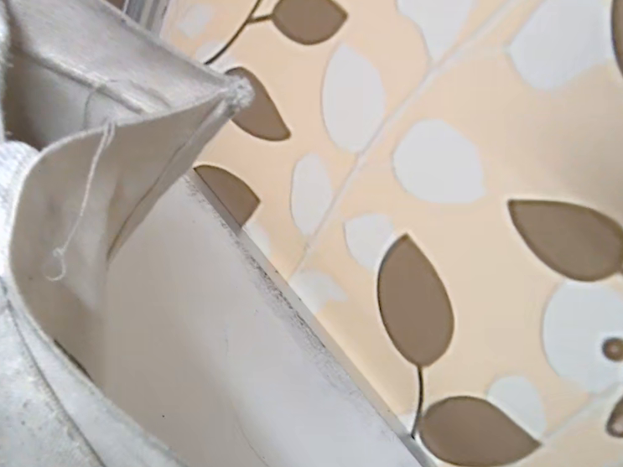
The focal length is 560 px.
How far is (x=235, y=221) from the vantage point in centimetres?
65.8

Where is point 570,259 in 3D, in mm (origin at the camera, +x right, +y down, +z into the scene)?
(185, 22, 470)

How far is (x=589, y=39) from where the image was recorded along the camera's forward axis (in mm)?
443

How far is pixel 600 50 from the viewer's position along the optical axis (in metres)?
0.440

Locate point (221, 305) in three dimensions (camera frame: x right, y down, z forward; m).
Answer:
(-0.087, 0.066, 0.531)

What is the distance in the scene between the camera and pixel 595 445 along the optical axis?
1.579ft

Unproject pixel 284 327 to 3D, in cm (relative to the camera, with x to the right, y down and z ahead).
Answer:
(-2.9, 8.8, 55.8)

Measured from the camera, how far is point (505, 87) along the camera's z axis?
0.477 metres

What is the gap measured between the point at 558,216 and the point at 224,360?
0.913ft

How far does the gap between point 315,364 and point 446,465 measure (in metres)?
0.153

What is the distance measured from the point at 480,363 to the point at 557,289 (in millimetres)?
88

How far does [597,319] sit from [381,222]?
0.184 m

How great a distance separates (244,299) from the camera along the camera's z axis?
1.818 ft

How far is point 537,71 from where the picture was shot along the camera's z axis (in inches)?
18.26

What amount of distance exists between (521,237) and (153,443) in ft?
1.399

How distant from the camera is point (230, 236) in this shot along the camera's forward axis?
60.6 cm

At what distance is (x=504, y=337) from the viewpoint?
50.6 cm

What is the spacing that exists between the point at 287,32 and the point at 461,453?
0.409 m
